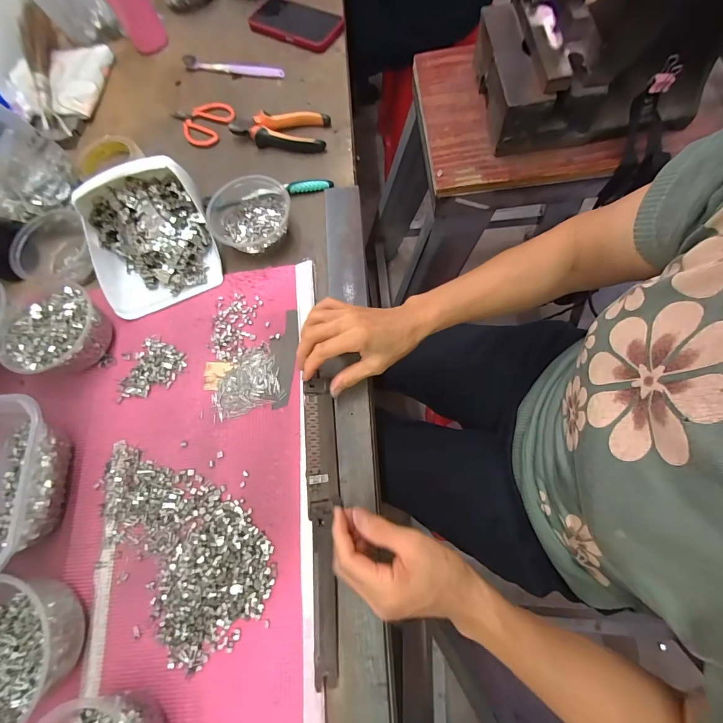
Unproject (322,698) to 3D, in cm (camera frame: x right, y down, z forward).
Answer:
(-3.5, 30.4, 32.4)

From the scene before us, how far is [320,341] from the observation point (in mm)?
379

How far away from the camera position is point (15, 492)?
40.7 cm

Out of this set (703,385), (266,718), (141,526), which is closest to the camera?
(703,385)

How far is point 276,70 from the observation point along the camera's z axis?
0.59 meters

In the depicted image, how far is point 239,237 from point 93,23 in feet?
1.92

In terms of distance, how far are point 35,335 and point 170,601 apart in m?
0.34

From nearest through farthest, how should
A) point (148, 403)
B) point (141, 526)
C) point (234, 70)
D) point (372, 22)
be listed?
1. point (141, 526)
2. point (148, 403)
3. point (234, 70)
4. point (372, 22)

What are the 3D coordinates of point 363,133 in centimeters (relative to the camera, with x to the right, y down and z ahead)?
(0.9, -94.4, 148.7)

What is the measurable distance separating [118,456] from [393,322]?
0.35 meters

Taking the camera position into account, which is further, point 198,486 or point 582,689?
point 198,486

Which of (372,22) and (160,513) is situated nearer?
(160,513)

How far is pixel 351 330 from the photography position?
1.191 ft

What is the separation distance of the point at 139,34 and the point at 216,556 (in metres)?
0.86

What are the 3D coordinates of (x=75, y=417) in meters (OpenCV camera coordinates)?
(-0.347, 0.068, 0.438)

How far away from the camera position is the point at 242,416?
41.6 centimetres

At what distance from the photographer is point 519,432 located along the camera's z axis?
0.47 meters

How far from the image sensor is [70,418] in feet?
1.44

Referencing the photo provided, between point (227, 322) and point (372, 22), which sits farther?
point (372, 22)

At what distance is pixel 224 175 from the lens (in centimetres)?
57.9

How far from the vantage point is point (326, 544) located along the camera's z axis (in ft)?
1.15

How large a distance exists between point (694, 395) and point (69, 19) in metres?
1.03

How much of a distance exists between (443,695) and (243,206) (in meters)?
1.00
